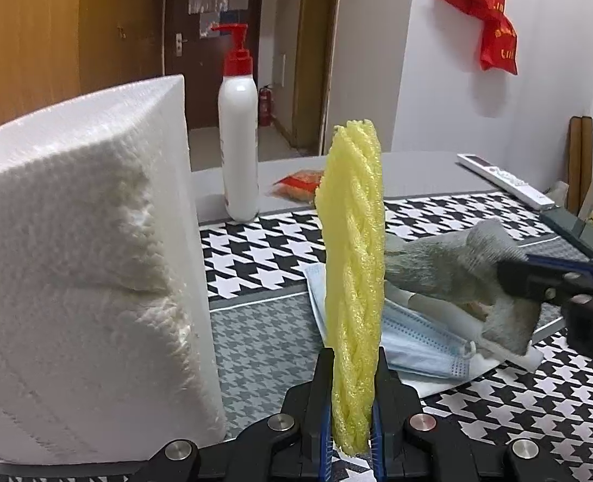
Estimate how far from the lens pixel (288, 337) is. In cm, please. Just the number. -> 22.1
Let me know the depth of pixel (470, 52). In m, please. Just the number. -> 1.170
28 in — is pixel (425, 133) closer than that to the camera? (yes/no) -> no
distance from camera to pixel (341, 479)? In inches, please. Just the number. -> 5.4
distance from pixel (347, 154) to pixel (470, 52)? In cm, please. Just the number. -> 152.8
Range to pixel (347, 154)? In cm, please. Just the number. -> 11.1
